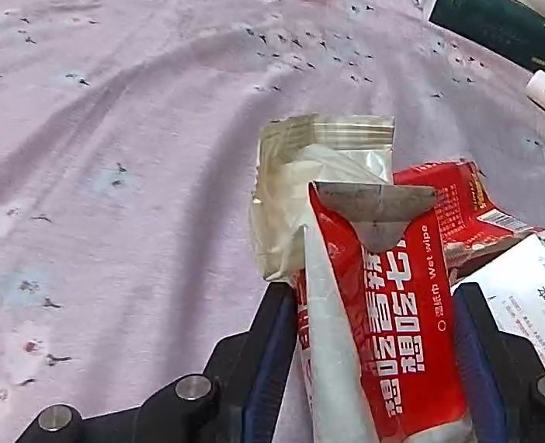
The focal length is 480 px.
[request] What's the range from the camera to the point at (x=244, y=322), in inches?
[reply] 7.5
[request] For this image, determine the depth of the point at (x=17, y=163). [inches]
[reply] 8.7
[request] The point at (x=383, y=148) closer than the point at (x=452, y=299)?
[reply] No.
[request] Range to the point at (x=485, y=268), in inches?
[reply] 7.7
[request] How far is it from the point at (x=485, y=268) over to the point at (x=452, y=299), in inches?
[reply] 4.0
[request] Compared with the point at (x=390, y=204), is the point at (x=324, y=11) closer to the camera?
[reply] No.
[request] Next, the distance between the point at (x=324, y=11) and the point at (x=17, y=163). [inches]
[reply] 12.2
